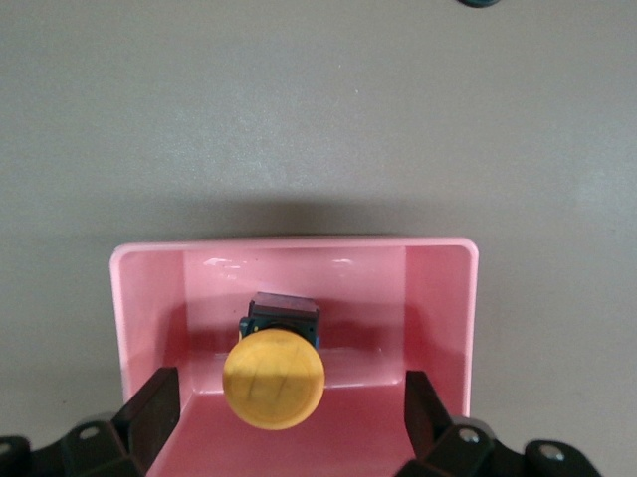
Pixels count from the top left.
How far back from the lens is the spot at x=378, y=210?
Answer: approximately 22.1 centimeters
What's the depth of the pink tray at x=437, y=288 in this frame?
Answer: approximately 18.7 centimeters
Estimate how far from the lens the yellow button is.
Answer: approximately 14.1 centimeters
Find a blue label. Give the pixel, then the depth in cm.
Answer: I can't see the blue label here.
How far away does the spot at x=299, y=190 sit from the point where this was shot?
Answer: approximately 21.5 centimeters
